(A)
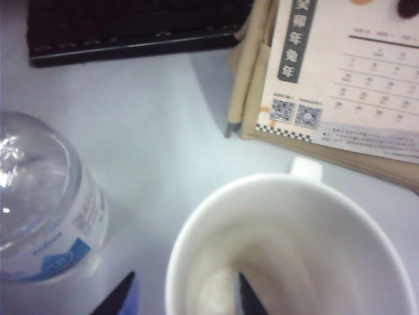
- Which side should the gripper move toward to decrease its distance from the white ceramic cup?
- Right.
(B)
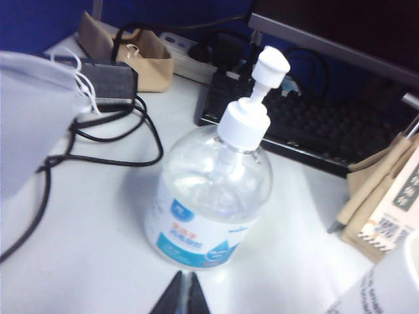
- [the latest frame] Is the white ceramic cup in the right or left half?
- Right.
